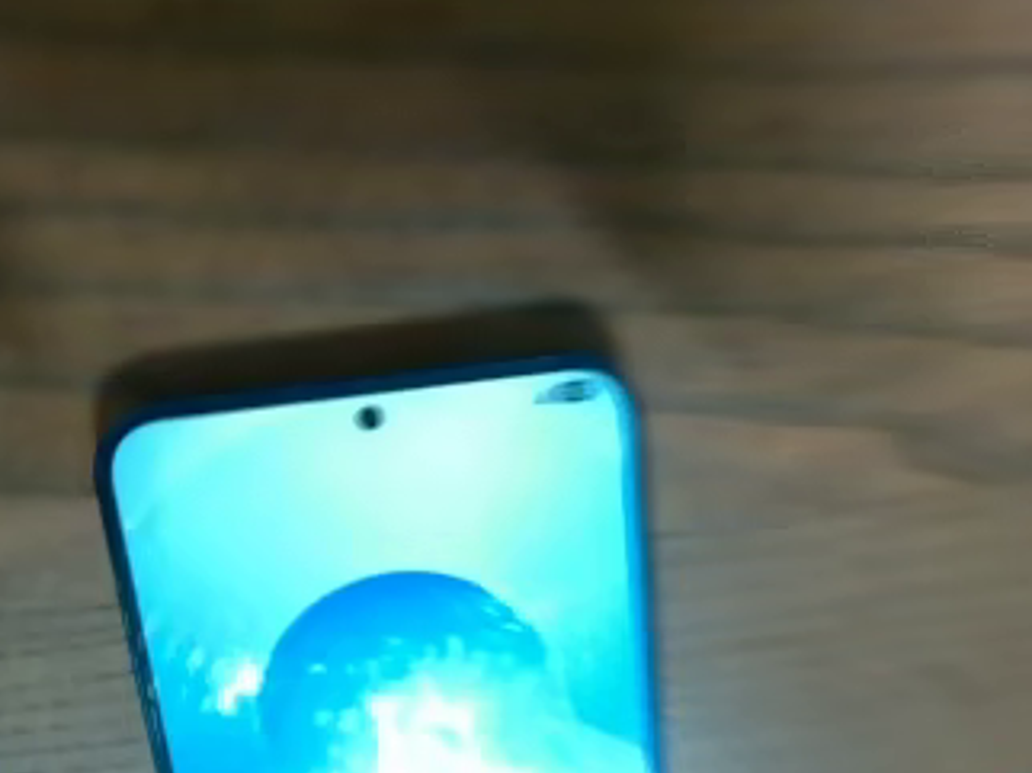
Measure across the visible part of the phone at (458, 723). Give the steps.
Real span ≈ 7.3 cm
Opposite edges: (154, 748), (653, 708)
Span in pixels = √((653 − 154)² + (748 − 708)²) = 501 px
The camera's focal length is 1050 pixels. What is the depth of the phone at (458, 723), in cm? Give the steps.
Depth = focal length × real span ÷ span in pixels = 1050 × 7.3 ÷ 501 = 15.3 cm
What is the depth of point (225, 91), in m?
0.136
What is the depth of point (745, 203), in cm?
14.9
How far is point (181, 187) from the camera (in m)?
0.138
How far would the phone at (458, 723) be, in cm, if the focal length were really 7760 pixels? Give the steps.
Depth = focal length × real span ÷ span in pixels = 7760 × 7.3 ÷ 501 = 113.1 cm
